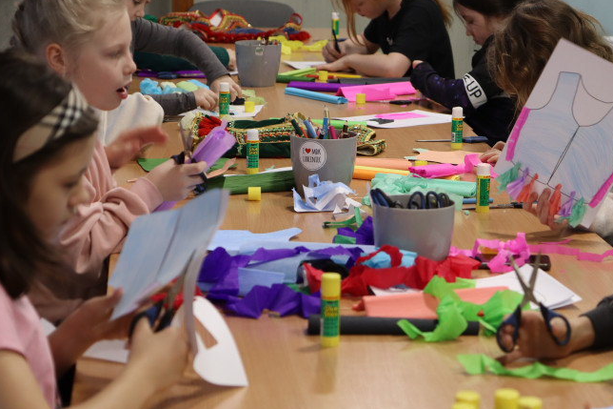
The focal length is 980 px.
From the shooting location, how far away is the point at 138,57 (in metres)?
3.67

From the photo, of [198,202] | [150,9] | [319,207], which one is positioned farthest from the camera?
[150,9]

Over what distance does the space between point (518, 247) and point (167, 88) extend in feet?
5.90

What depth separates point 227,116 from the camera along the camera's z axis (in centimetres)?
278

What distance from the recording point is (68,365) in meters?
1.33

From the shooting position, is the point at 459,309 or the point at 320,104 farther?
the point at 320,104

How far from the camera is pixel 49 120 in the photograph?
1.20 meters

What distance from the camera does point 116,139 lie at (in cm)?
225

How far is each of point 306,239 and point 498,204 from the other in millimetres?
481

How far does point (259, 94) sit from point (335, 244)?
5.35ft

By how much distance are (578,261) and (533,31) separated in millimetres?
872

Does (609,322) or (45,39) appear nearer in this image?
(609,322)

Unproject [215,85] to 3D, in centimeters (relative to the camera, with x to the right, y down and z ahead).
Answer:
(-31, -40, 335)

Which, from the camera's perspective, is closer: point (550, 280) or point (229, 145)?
point (550, 280)

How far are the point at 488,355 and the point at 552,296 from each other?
0.23m

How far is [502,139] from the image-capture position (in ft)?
9.54

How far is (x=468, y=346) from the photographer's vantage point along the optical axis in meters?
1.31

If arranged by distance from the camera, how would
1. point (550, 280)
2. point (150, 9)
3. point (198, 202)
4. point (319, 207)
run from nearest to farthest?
point (198, 202) → point (550, 280) → point (319, 207) → point (150, 9)

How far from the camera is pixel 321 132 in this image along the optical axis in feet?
7.12

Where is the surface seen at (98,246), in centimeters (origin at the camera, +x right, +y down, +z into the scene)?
(-36, 7, 174)

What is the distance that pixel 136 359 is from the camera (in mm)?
1151

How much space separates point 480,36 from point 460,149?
985 mm

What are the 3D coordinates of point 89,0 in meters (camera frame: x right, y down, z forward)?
(-0.45, -0.42, 2.08)
